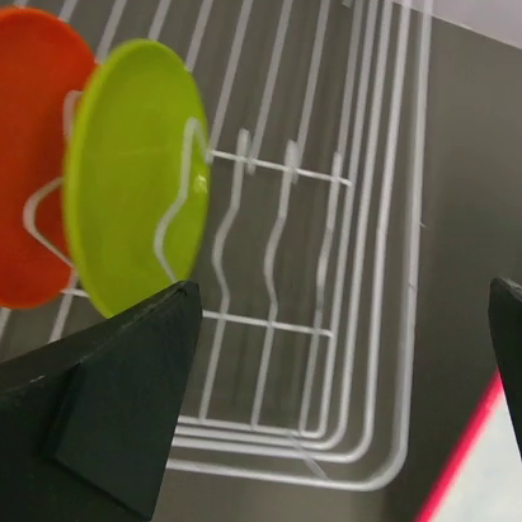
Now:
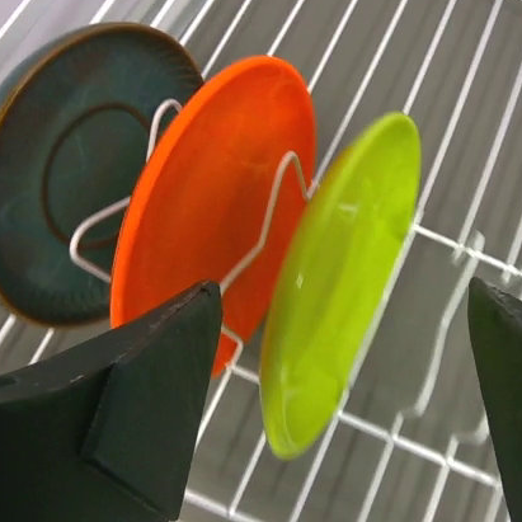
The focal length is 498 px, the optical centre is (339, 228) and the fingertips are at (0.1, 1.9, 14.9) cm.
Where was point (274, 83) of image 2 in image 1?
[38, 32]
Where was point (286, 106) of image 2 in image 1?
[65, 51]
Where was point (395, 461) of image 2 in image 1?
[232, 337]
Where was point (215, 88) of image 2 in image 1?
out of view
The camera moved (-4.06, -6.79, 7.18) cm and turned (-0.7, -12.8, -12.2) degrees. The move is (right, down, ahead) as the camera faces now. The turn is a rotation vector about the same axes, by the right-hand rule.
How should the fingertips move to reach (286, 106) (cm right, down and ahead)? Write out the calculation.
Same point in image 1: (65, 51)
Lens distortion: small
Without the rotation = (65, 51) rotated by (0.7, 12.8, 12.2) degrees = (234, 20)
Parallax in y = 20 − 106 = -86 px
Pixels from centre = 20 − 228 = -208 px
Depth = (focal length × move down − pixels from centre × move ahead) / parallax = (498 × (-6.79) − (-208) × 7.18) / (-86) = (-3381.42 − (-1493.44)) / (-86) = -1887.98 / (-86) = 22.0 cm
Right of the camera = (x − centre x) × depth / focal length = (286 − 339) × 22.0 / 498 = -2.3 cm
Down from the camera = (y − centre y) × depth / focal length = (106 − 228) × 22.0 / 498 = -5.4 cm
From the fingertips = (right, down, depth) − fingertips = (-2.3, -5.4, 22.0) − (0.1, 1.9, 14.9) = (-2.4, -7.3, 7.1) cm
Would closing now pinch that exact spot? no
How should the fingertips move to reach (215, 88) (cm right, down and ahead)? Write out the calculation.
Same point in image 1: out of view, so can't triangulate
Depth by eye ≈ 16.0 cm
Right of the camera = (x − centre x) × depth / focal length = (215 − 339) × 16.0 / 498 = -4.0 cm
Down from the camera = (y − centre y) × depth / focal length = (88 − 228) × 16.0 / 498 = -4.5 cm
From the fingertips = (right, down, depth) − fingertips = (-4.0, -4.5, 16.0) − (0.1, 1.9, 14.9) = (-4.1, -6.4, 1.1) cm
Would closing now pinch that exact spot? no
